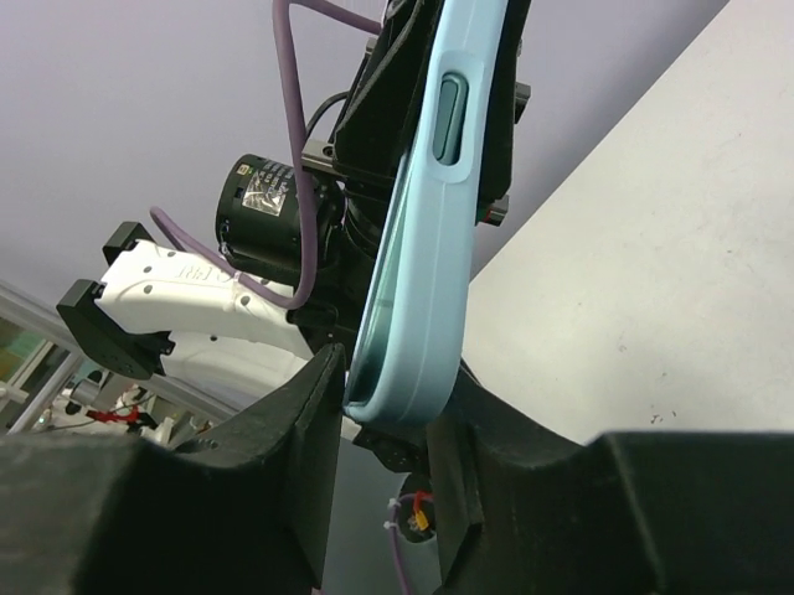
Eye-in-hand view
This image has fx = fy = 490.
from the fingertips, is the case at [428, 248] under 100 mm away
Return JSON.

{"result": true}

